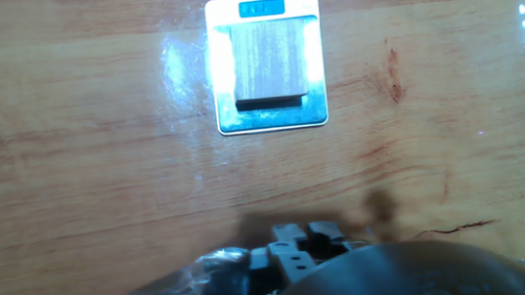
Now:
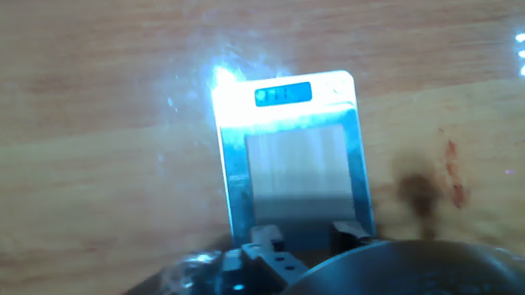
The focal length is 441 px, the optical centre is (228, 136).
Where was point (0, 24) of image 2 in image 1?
out of view
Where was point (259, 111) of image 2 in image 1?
[242, 22]
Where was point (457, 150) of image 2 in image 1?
[397, 57]
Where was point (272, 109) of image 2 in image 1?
[252, 20]
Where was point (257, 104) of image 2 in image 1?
[241, 15]
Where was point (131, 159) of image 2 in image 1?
[137, 59]
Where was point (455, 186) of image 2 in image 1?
[394, 85]
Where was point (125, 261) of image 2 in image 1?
[131, 140]
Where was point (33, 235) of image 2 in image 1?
[57, 118]
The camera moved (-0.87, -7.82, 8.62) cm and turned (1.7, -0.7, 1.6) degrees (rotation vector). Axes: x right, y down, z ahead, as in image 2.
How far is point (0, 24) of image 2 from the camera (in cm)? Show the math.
Match in image 1: out of view, so can't triangulate
Depth ≈ 35.1 cm
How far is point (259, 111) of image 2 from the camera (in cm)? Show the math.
Match in image 1: (242, 22)
Lens distortion: small
With the camera's turn undone = (242, 22) rotated by (-1.7, 0.7, -1.6) degrees = (244, 35)
Parallax in y = 35 − 111 = -76 px
Pixels from centre = 35 − 136 = -101 px
Depth = (focal length × move down − pixels from centre × move ahead) / parallax = (441 × (-7.82) − (-101) × 8.62) / (-76) = (-3448.62 − (-870.62)) / (-76) = -2578 / (-76) = 33.9 cm
